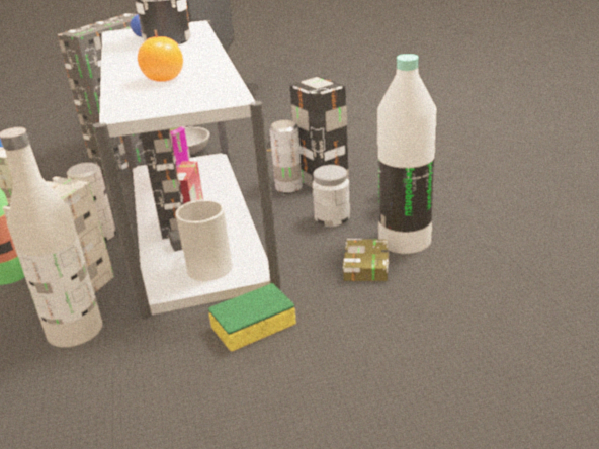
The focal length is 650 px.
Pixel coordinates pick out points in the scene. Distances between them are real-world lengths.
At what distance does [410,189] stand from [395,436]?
1.332 feet

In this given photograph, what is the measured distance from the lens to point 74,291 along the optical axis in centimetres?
88.6

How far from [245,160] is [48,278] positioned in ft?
2.104

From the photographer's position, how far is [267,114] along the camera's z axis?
166.9 cm

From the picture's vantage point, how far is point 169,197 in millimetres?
1085

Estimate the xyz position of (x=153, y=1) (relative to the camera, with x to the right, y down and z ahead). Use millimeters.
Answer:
(-239, -365, 1088)

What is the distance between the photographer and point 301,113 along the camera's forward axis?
123.3cm

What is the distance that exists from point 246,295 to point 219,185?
40.8 cm

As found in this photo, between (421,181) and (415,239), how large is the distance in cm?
10.3

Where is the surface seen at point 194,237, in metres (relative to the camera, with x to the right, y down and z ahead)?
(-0.153, 0.019, 0.963)

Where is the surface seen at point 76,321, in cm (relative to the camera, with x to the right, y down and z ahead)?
(-30.3, 13.2, 90.3)

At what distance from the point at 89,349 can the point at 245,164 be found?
611 millimetres

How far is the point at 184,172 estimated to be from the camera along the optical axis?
114.0cm

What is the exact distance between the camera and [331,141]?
1.238m

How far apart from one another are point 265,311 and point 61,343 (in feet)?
0.938

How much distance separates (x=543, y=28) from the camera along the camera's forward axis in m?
2.252

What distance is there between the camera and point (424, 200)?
102.1 centimetres

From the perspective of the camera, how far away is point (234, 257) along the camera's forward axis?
3.463 ft
